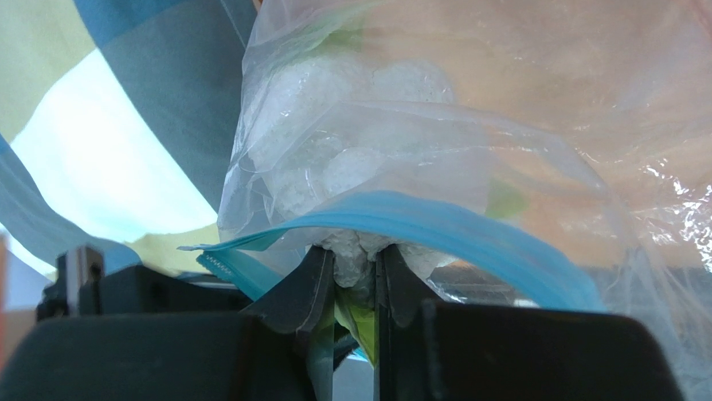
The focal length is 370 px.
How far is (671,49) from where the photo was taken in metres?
0.224

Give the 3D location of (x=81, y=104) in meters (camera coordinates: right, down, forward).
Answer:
(-0.197, -0.069, 0.260)

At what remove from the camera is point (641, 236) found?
277mm

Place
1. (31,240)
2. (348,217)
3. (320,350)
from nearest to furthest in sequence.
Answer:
(320,350), (348,217), (31,240)

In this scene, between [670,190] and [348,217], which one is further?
[670,190]

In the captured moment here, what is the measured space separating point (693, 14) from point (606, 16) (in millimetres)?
42

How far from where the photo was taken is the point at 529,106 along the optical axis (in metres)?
0.271

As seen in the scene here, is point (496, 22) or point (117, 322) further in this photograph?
point (496, 22)

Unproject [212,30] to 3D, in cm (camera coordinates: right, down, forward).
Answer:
(-9.7, -11.5, 24.7)

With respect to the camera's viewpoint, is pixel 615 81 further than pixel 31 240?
No

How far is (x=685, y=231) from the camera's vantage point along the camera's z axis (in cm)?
26.6

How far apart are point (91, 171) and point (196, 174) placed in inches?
4.19

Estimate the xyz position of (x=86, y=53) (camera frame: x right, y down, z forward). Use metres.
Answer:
(-0.177, -0.097, 0.239)

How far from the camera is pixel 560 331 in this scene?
0.108 feet

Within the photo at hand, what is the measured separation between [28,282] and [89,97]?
497mm

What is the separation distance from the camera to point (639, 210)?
27.4 centimetres

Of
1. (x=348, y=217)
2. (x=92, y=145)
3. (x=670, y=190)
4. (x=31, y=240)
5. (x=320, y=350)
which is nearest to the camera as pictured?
(x=320, y=350)

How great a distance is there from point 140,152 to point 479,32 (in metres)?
0.260

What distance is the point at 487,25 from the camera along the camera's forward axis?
0.850 feet

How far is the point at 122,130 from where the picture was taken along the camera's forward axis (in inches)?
10.25

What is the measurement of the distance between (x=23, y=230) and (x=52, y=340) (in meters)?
0.529

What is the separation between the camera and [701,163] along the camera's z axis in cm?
24.6
